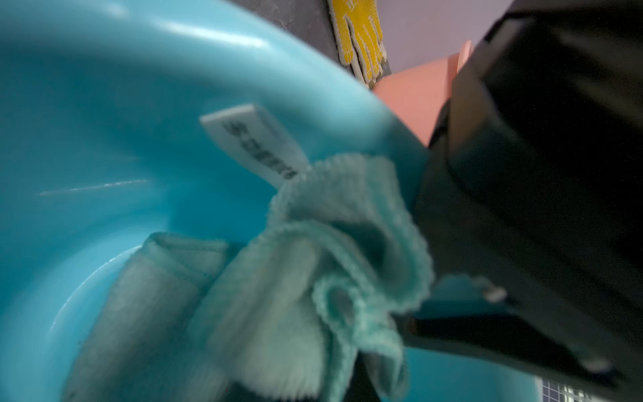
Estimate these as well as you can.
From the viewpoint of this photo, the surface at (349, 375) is 64 mm away.
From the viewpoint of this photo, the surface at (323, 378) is 64 mm away.
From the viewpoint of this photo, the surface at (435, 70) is 401 mm away.
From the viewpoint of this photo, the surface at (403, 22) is 501 mm away.
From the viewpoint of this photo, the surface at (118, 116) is 51 mm away.
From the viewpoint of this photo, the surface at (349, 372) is 64 mm away.
